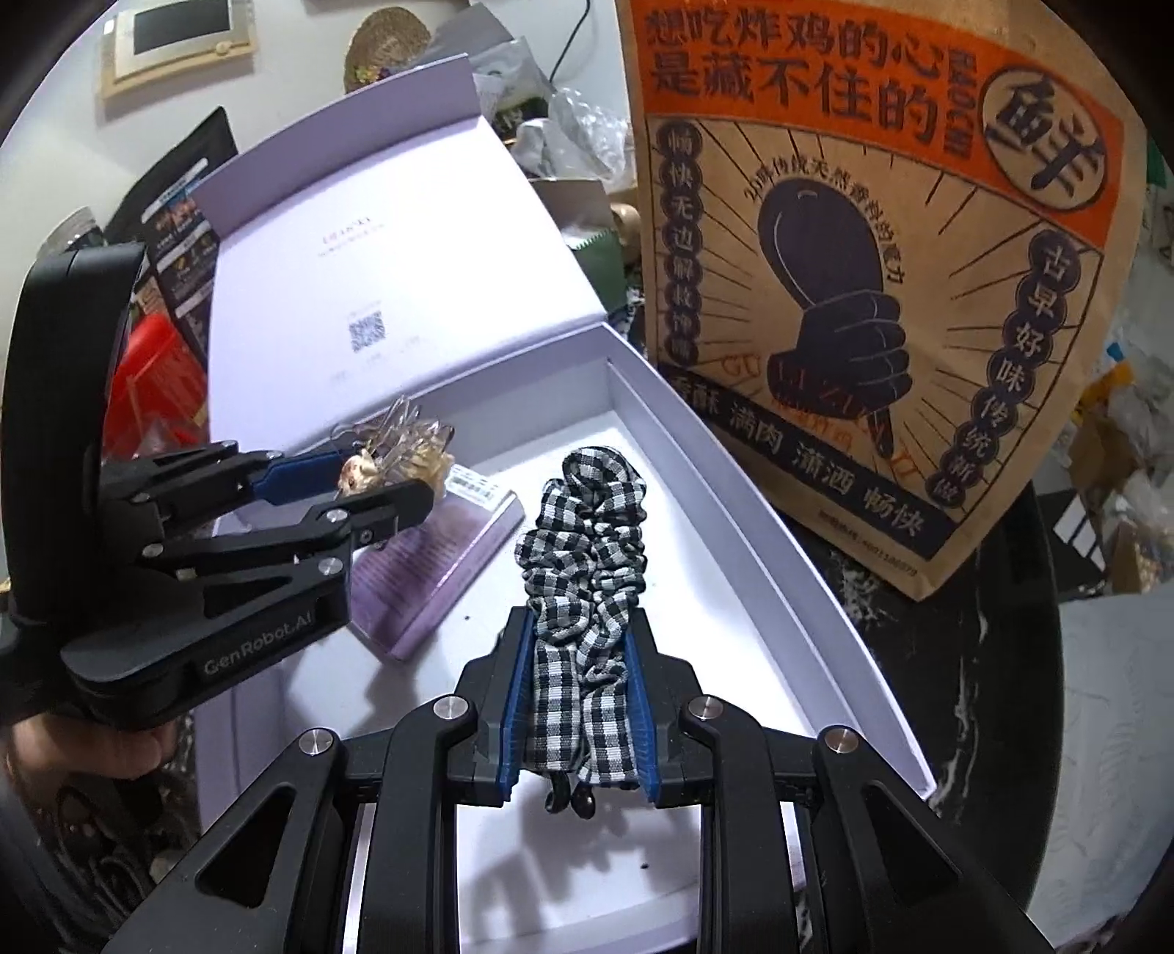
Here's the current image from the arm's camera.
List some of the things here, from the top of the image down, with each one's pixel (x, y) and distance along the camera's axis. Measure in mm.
- clear plastic bag: [578, 139], 269 mm
- white open cardboard box: [384, 244], 210 mm
- small purple box: [401, 591], 179 mm

